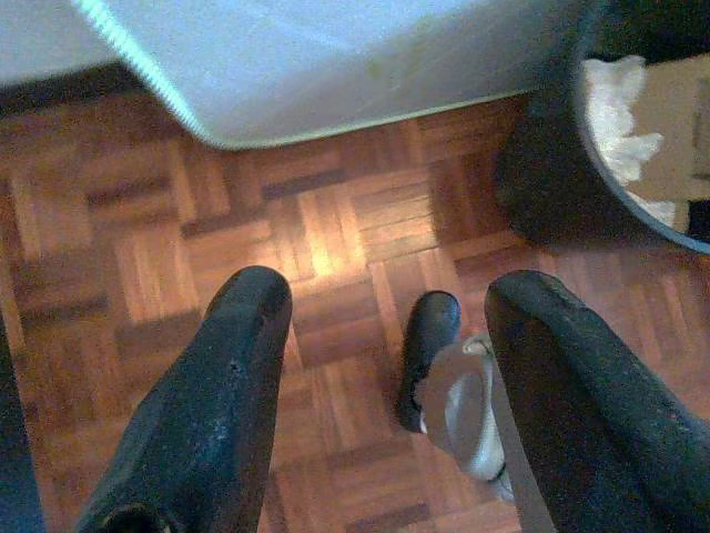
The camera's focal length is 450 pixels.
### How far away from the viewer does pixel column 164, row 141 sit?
66.1 cm, roughly.

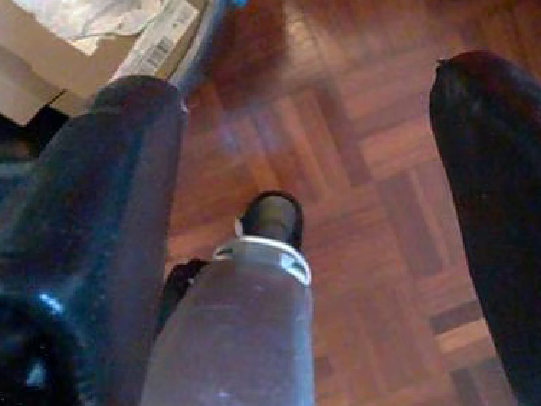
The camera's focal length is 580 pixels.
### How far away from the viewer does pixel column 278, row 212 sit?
60.9 cm, roughly.

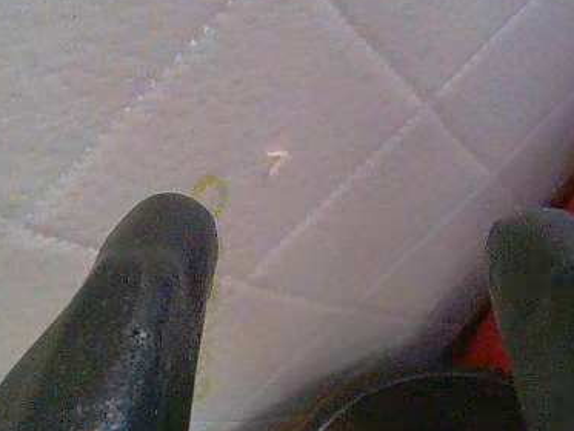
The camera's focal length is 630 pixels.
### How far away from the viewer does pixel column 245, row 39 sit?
17.9 cm, roughly.

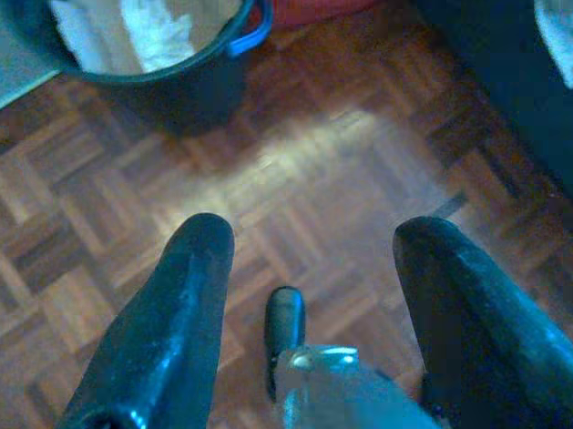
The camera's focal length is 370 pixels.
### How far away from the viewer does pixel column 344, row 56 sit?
68.8 cm, roughly.

